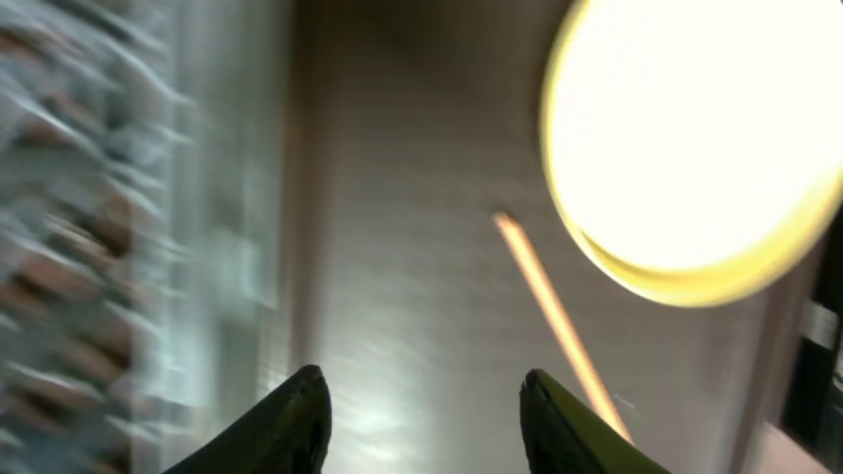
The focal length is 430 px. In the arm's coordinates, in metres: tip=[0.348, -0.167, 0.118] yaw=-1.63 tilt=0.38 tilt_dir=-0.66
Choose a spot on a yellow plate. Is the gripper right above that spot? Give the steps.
Yellow plate: at (713, 285)
Spot straight below the gripper: (368, 269)
Gap right in the picture ≈ 0.192 m
Gap up in the picture ≈ -0.012 m
Picture right, in the arm's axes = (cos(yaw), sin(yaw)) = (cos(-1.63), sin(-1.63)) = (-0.059, -0.998)
Picture up, in the arm's axes = (-sin(yaw), cos(yaw)) = (0.998, -0.059)
Move = gap right · picture right + gap up · picture up = 0.192 · (-0.059, -0.998) + (-0.012) · (0.998, -0.059) = (-0.023, -0.191) m
Target = tip + move = (0.348, -0.167) + (-0.023, -0.191) = (0.325, -0.358) m
Length of the move = √((-0.023)² + (-0.191)²) = 0.192 m
Lined up (within 0.02 m)? 0.192 ≥ 0.02, so no
